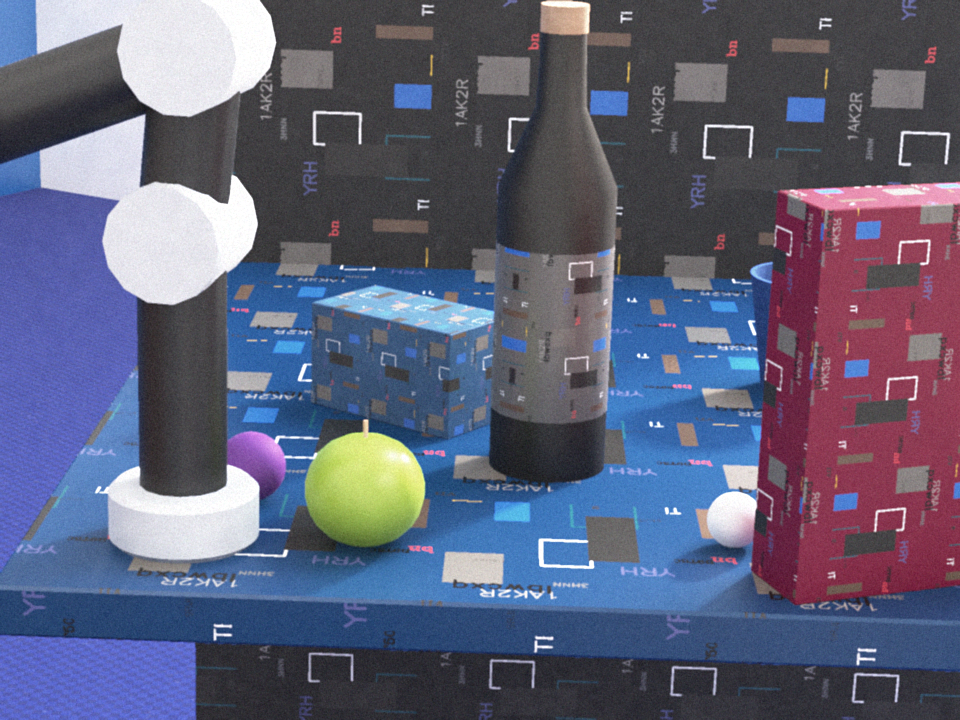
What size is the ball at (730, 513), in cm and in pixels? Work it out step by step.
Actual size ~ 3.1 cm
Edge pixels: (728, 546), (732, 493)
Apparent size = sqrt((732 - 728)**2 + (546 - 493)**2) = 53 px
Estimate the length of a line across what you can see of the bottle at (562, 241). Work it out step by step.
Actual size ~ 7.5 cm
Edge pixels: (496, 239), (614, 244)
Apparent size = sqrt((614 - 496)**2 + (244 - 239)**2) = 118 px
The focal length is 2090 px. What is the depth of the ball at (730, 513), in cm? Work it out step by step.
Distance from the camera = focal length * actual size / apparent size = 2090 * 3.1 / 53 = 122.2 cm
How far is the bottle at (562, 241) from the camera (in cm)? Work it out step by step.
Distance from the camera = focal length * actual size / apparent size = 2090 * 7.5 / 118 = 132.8 cm
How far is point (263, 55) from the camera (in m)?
1.16
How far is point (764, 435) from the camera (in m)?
1.18
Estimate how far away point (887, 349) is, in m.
1.14
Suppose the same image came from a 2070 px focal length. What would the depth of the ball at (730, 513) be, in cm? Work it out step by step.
Distance from the camera = focal length * actual size / apparent size = 2070 * 3.1 / 53 = 121.1 cm
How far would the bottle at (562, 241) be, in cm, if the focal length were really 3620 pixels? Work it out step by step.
Distance from the camera = focal length * actual size / apparent size = 3620 * 7.5 / 118 = 230.1 cm
